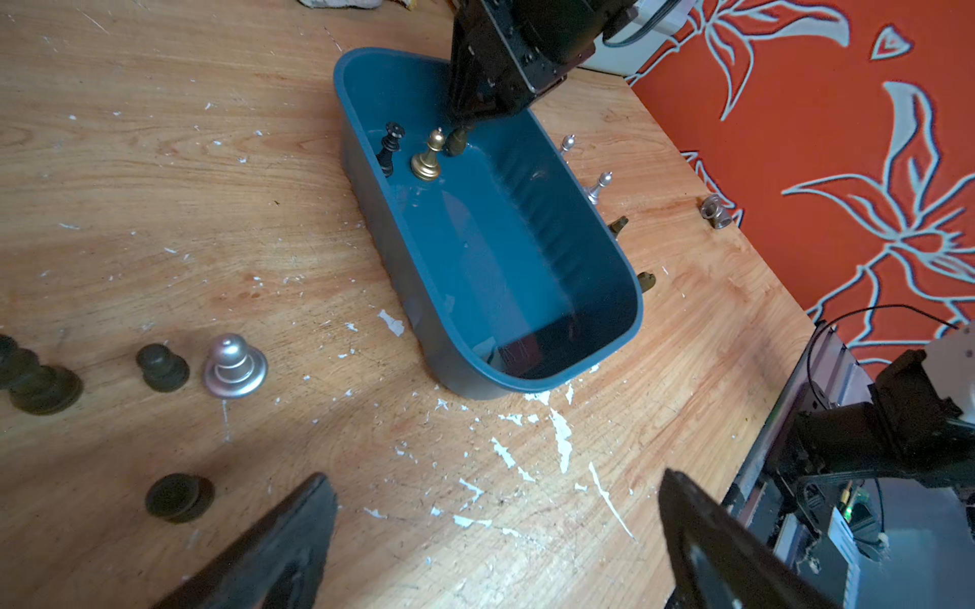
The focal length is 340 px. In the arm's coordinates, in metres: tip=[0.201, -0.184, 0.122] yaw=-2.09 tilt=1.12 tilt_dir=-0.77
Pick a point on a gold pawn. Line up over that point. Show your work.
Gold pawn: pixel (424, 163)
Going straight down, the gripper lands at: (397, 511)
Error right in the picture ≈ -0.019 m (measured parallel to the ground, though from here the point appears right of the landing spot)
Error up in the picture ≈ 0.231 m
Picture right, in the arm's axes = (cos(yaw), sin(yaw)) = (cos(-2.09), sin(-2.09)) = (-0.496, -0.868)
Picture up, in the arm's axes = (-sin(yaw), cos(yaw)) = (0.868, -0.496)
Move = error right × picture right + error up × picture up = -0.019 × (-0.496, -0.868) + 0.231 × (0.868, -0.496) = (0.210, -0.098) m
New position = tip + move = (0.201, -0.184) + (0.210, -0.098) = (0.411, -0.282) m
Distance to move = √(0.210² + (-0.098)²) = 0.232 m
Lined up before moving (within 0.02 m)? 0.232 ≥ 0.02, so no
